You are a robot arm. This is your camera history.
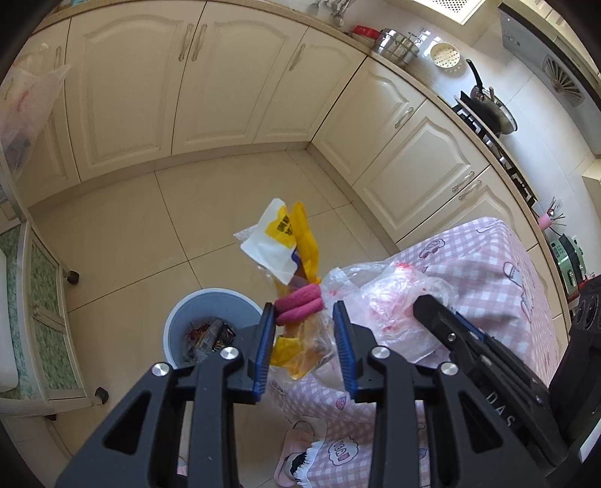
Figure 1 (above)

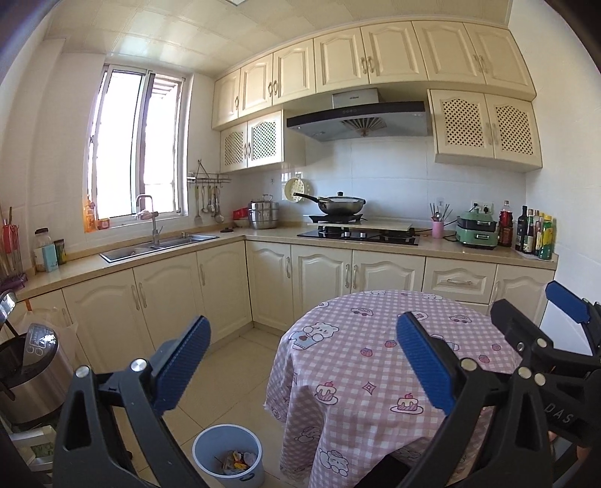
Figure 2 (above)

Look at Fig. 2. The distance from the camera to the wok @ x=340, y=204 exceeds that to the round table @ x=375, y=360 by 105.2 centimeters.
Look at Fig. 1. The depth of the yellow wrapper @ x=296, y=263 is 11.7 centimeters.
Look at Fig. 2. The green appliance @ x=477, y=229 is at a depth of 96.9 centimeters.
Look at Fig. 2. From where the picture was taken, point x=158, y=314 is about 107.7 centimeters away.
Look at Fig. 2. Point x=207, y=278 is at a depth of 138.5 centimeters.
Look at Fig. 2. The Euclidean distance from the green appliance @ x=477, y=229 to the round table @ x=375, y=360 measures 101.0 centimeters.
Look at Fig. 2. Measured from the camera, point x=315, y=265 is 139.2 centimeters away.
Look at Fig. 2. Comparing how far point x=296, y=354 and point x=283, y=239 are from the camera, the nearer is point x=296, y=354.
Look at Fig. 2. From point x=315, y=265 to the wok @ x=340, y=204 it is 42.6 centimeters.
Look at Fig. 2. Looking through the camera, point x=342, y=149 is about 173.3 centimeters away.
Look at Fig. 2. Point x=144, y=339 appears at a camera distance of 99.3 centimeters.
